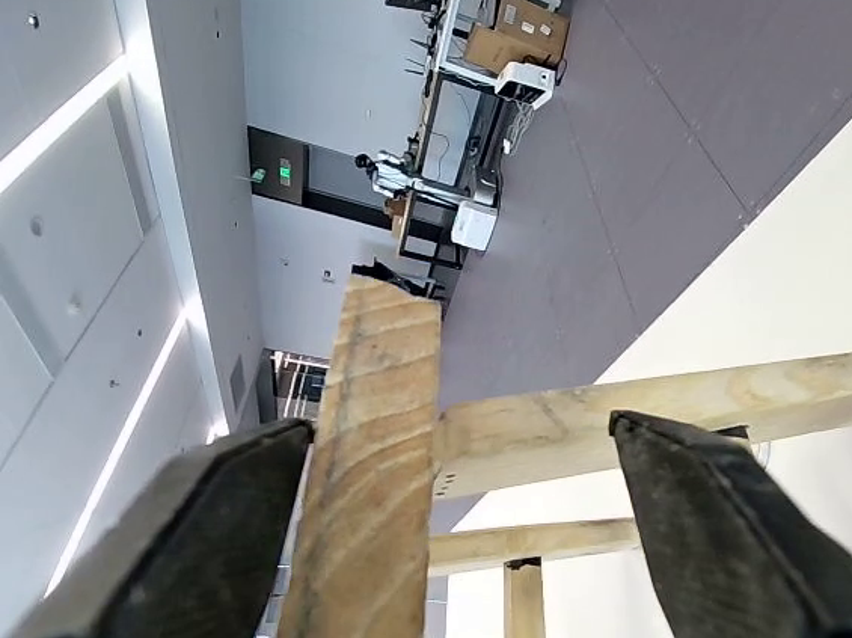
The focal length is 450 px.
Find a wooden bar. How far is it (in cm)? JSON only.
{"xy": [350, 629], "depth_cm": 7.1}
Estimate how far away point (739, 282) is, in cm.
30.8
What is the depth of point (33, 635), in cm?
4.7
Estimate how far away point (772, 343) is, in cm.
27.8
